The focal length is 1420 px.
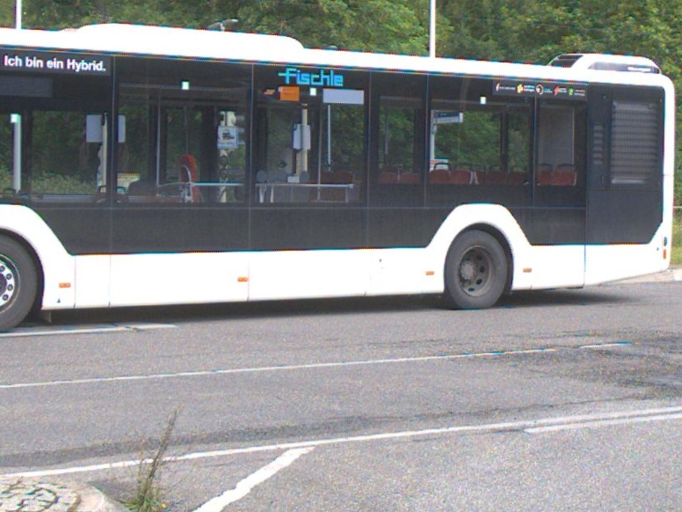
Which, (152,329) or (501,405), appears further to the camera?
(152,329)

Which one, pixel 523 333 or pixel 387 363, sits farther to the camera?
pixel 523 333

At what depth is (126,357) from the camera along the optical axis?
40.5 feet

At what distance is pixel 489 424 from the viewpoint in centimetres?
901

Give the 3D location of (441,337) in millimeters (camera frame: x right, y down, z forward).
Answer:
(1001, 764, 14092)

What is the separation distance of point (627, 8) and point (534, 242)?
36817 millimetres

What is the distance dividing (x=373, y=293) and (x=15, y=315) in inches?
164

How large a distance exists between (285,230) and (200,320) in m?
1.31

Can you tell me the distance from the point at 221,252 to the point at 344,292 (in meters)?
1.61

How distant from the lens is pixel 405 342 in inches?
541

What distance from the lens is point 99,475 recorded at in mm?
7310

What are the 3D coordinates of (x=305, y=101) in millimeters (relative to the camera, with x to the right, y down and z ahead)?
(-454, -1879, 18096)

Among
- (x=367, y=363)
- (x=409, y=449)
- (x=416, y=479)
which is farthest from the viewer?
(x=367, y=363)

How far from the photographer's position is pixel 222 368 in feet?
38.6

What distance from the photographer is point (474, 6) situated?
221 ft

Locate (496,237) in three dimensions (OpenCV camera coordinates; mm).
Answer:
(1895, -225, 17282)

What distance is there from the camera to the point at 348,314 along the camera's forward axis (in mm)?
16361

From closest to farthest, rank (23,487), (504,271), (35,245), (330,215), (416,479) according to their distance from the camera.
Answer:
(23,487) < (416,479) < (35,245) < (330,215) < (504,271)

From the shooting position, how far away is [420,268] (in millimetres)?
16639

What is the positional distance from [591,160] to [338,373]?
7.58 meters

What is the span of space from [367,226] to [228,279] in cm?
182

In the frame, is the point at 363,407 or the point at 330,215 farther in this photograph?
the point at 330,215

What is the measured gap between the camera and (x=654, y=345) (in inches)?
536
